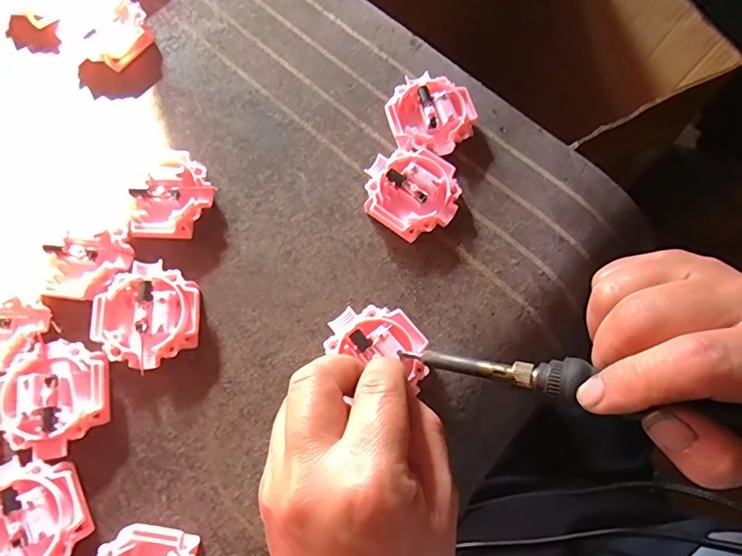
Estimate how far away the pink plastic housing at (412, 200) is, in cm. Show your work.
Endpoints: (365, 190), (462, 190)
Real size ~ 5.6 cm
Size in the image = 462 - 365 = 97 px
Focal length ~ 490 px
Distance from the camera = focal length * real size / size in the image = 490 * 5.6 / 97 = 28.3 cm
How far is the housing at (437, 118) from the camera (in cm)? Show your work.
Endpoints: (385, 112), (477, 112)
Real size ~ 5.7 cm
Size in the image = 477 - 385 = 92 px
Distance from the camera = focal length * real size / size in the image = 490 * 5.7 / 92 = 30.4 cm
